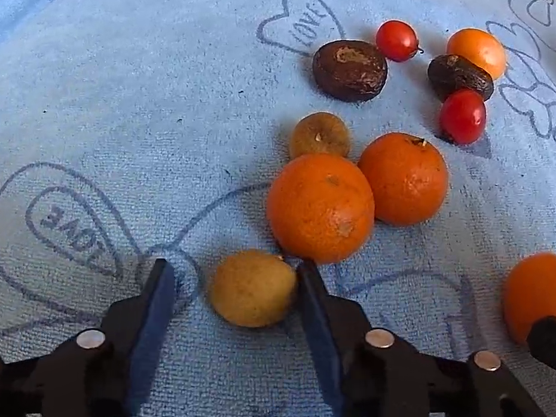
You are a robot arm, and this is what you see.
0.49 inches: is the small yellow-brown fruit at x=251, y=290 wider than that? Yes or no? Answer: yes
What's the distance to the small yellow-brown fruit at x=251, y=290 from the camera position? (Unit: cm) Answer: 10.5 centimeters
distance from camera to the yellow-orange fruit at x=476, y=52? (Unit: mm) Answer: 186 millimeters
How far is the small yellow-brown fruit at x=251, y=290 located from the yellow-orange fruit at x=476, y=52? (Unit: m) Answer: 0.204 meters
